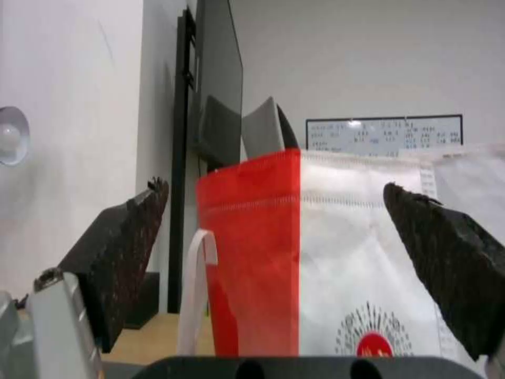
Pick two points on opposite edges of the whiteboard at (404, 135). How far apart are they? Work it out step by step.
Actual span ≈ 159.6 cm
Edge pixels: (306, 139), (462, 134)
Span in the image = √((462 − 306)² + (139 − 134)²) = 156 px
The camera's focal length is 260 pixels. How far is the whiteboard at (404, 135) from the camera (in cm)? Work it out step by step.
Distance = focal length × actual span ÷ span in the image = 260 × 159.6 ÷ 156 = 266.0 cm
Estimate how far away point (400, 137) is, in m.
2.654
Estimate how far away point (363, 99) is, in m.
2.806
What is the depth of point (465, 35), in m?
2.734
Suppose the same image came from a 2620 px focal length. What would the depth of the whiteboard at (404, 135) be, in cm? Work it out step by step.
Distance = focal length × actual span ÷ span in the image = 2620 × 159.6 ÷ 156 = 2680.5 cm
